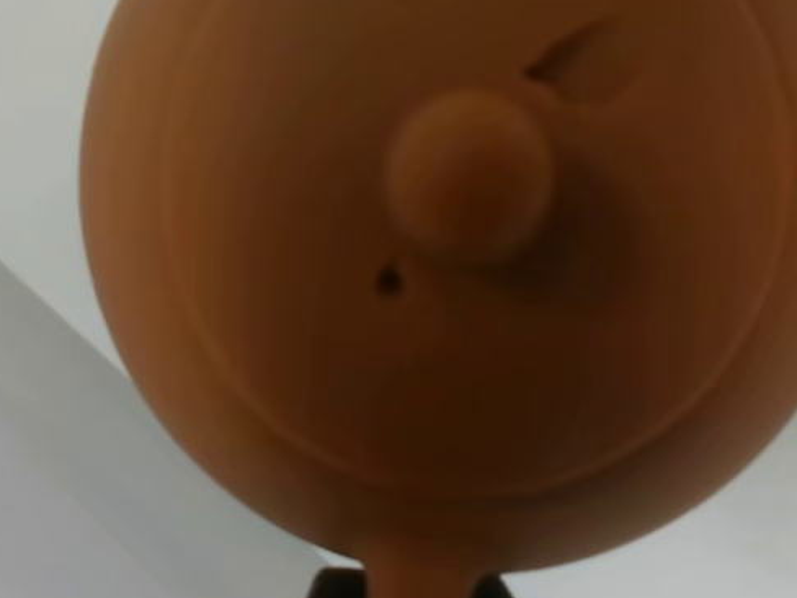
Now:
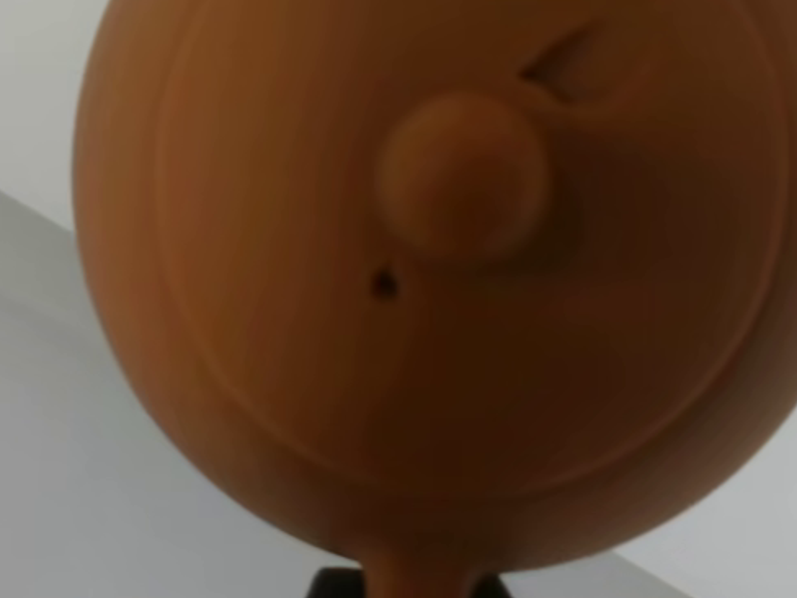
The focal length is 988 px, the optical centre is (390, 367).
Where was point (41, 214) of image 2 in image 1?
out of view
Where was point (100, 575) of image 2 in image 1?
out of view
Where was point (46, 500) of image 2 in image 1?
out of view
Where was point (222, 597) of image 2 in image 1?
out of view
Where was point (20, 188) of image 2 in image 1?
out of view
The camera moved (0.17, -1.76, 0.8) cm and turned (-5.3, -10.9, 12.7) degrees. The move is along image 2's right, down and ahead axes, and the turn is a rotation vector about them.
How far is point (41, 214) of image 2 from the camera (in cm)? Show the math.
Same point in image 1: out of view, so can't triangulate
Depth by eye ≈ 32.7 cm
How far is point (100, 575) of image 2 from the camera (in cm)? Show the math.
Same point in image 1: out of view, so can't triangulate
Depth by eye ≈ 32.6 cm
